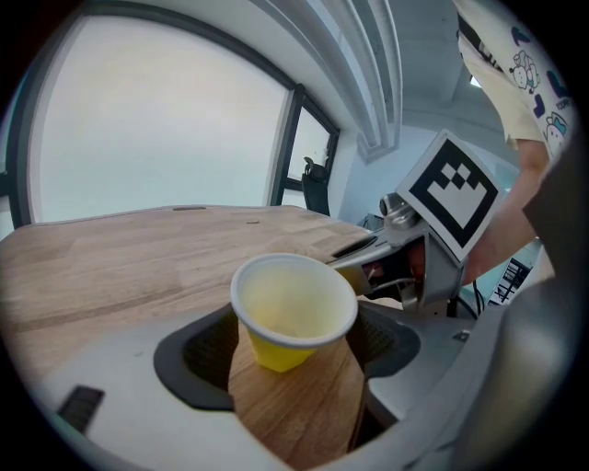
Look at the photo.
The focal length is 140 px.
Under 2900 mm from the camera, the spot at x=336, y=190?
yep
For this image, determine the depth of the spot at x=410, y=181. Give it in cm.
7 cm
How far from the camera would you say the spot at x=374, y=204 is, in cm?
224 cm
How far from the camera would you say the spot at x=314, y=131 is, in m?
1.27 m
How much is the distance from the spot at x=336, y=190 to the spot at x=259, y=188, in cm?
105 cm
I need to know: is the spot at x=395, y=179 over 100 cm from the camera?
yep
